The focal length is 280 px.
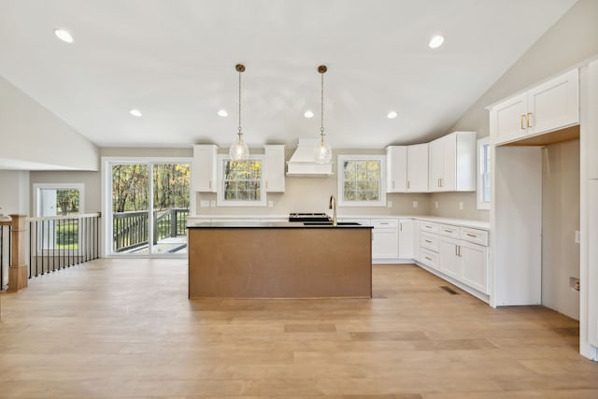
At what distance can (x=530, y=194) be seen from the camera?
321 centimetres

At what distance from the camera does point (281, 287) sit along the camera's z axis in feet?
11.6

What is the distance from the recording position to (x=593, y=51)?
2730mm

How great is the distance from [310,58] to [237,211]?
11.1 feet

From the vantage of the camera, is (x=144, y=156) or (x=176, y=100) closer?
(x=176, y=100)

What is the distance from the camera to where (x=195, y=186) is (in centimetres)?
543

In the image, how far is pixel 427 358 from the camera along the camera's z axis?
7.19 feet

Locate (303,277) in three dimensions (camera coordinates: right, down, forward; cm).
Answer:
(5, 97, 356)

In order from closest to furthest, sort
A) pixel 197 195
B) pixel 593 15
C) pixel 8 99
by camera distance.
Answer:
pixel 593 15 < pixel 8 99 < pixel 197 195

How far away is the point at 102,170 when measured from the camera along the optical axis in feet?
19.0

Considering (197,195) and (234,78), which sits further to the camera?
(197,195)

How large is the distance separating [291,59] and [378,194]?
3.42 metres

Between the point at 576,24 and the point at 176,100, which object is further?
the point at 176,100

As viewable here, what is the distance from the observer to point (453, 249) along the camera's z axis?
13.2 ft

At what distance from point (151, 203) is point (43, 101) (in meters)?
2.37

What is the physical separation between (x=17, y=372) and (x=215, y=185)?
387 cm

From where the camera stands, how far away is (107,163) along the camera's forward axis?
19.2ft

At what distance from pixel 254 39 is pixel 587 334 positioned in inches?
160

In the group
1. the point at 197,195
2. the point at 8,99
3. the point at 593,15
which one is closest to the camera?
the point at 593,15

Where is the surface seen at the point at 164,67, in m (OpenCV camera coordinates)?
(-1.71, -1.68, 3.62)

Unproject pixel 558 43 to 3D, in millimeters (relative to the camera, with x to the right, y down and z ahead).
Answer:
(2837, -1707, 3104)

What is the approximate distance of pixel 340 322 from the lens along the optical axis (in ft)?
9.27

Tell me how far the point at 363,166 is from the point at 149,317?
4.60m
